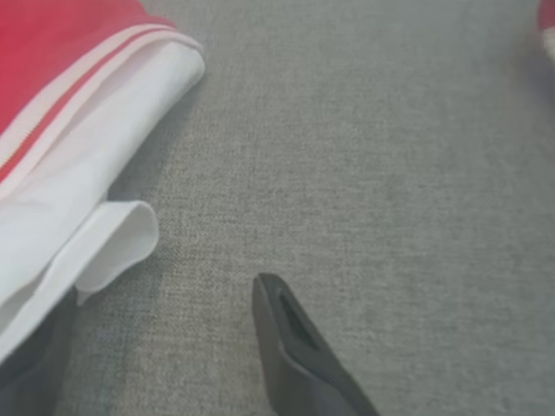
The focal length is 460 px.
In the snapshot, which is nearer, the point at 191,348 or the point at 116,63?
the point at 191,348

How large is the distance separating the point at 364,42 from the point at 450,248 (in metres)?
0.081

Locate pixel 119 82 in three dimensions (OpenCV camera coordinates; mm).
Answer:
(-44, -36, 122)

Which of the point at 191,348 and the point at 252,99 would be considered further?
the point at 252,99

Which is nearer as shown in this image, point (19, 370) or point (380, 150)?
point (19, 370)

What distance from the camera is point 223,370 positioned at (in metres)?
0.096

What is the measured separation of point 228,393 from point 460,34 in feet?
0.459

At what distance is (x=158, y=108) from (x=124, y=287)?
52 millimetres

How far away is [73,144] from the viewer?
0.349 feet

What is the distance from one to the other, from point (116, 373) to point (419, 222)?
0.080 meters

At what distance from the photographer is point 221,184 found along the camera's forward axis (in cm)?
12.5

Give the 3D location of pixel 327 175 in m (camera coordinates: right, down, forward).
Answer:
(0.013, -0.009, 0.129)

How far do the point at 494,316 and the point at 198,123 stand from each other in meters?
0.089

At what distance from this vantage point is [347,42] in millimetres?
165

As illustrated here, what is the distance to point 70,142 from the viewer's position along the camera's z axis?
0.107 m

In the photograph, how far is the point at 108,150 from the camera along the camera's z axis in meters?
0.106

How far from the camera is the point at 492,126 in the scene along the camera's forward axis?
0.143m

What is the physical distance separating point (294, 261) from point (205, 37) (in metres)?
0.098

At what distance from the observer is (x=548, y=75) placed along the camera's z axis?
0.158m

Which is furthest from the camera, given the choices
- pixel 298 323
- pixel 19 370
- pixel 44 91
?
pixel 44 91

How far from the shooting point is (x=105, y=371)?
94mm

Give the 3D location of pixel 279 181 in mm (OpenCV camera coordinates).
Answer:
(0, -7, 127)

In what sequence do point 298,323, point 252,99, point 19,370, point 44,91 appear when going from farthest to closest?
point 252,99 → point 44,91 → point 298,323 → point 19,370
